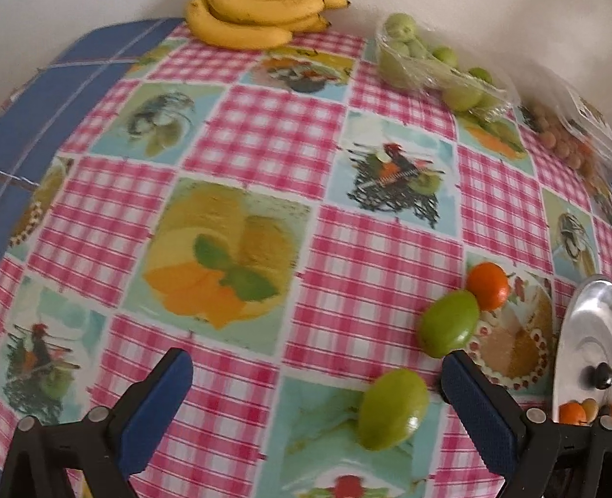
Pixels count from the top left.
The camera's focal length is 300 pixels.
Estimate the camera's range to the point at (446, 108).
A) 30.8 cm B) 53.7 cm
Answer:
A
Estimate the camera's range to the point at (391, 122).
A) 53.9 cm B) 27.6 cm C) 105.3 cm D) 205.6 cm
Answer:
B
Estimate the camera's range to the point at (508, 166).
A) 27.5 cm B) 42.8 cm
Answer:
A
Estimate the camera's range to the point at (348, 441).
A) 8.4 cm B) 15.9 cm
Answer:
B
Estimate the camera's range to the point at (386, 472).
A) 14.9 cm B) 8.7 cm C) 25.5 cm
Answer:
A
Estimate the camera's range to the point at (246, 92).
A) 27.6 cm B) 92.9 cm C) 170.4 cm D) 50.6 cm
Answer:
A
